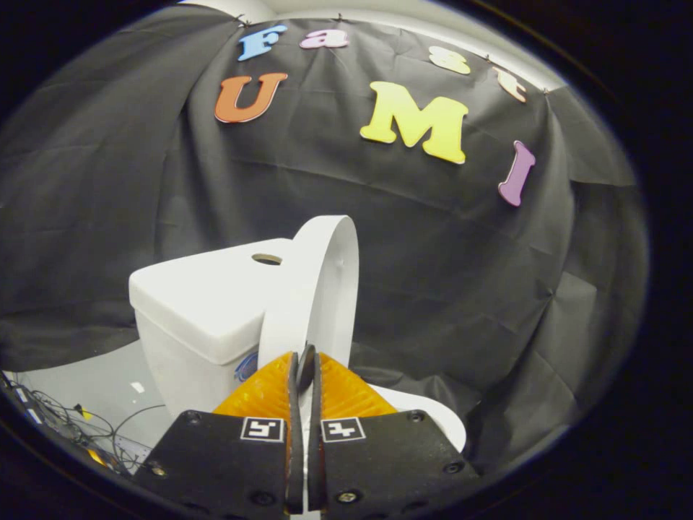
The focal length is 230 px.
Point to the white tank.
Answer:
(201, 302)

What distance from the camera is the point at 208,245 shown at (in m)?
0.971

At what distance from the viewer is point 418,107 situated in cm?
69.1

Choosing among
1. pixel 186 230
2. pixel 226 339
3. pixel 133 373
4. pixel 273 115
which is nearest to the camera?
pixel 226 339

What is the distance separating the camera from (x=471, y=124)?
0.671m

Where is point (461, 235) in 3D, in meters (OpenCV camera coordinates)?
(0.457, -0.108, 0.829)

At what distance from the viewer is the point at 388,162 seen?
0.801 m

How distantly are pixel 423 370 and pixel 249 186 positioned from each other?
4.251 feet

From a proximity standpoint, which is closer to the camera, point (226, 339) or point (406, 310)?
point (226, 339)

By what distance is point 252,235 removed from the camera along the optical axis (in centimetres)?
95.1

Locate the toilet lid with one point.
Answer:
[322, 289]

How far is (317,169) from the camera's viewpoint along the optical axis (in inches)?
33.53

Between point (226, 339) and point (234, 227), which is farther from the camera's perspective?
point (234, 227)

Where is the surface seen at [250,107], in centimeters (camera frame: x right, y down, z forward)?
(-40.6, -82.7, 78.7)

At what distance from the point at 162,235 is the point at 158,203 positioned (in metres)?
0.202

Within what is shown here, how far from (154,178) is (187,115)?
42.8 centimetres

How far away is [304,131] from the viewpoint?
812mm

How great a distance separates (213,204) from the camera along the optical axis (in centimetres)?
89.8

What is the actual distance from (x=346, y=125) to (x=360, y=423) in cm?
99.0
